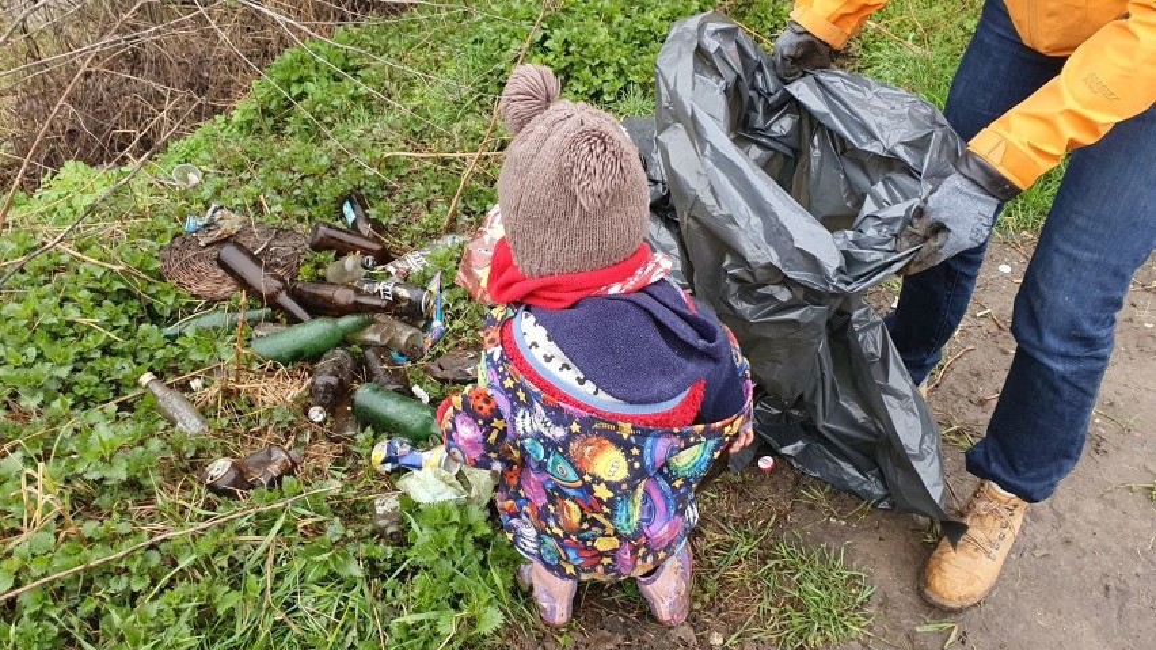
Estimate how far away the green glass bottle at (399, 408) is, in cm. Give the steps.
Edge pixels: (352, 398), (438, 430)
Physical span ≈ 30.3 cm
Span in the image = sqrt((438 - 352)^2 + (430 - 398)^2) = 92 px
Focal length ≈ 790 px
Depth = focal length * physical span / span in the image = 790 * 30.3 / 92 = 260.2 cm
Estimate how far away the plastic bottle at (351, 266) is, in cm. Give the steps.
Edge pixels: (326, 279), (375, 260)
Physical span ≈ 20.7 cm
Span in the image = sqrt((375 - 326)^2 + (279 - 260)^2) = 53 px
Depth = focal length * physical span / span in the image = 790 * 20.7 / 53 = 308.5 cm
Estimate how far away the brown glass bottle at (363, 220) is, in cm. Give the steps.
Edge pixels: (352, 191), (377, 241)
Physical span ≈ 23.8 cm
Span in the image = sqrt((377 - 352)^2 + (241 - 191)^2) = 56 px
Depth = focal length * physical span / span in the image = 790 * 23.8 / 56 = 335.8 cm
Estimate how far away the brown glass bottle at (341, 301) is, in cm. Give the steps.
Edge pixels: (290, 295), (394, 305)
Physical span ≈ 39.6 cm
Span in the image = sqrt((394 - 290)^2 + (305 - 295)^2) = 104 px
Depth = focal length * physical span / span in the image = 790 * 39.6 / 104 = 300.8 cm
